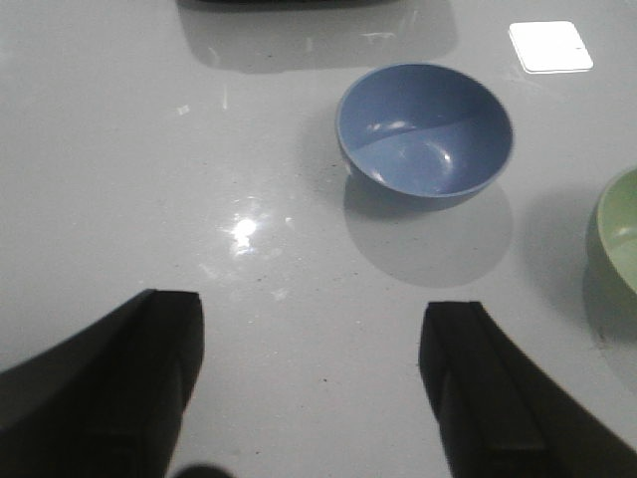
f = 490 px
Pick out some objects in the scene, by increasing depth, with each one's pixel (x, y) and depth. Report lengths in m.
1. green bowl: [612, 230], 0.372 m
2. blue bowl: [420, 130], 0.428 m
3. white square: [549, 46], 0.506 m

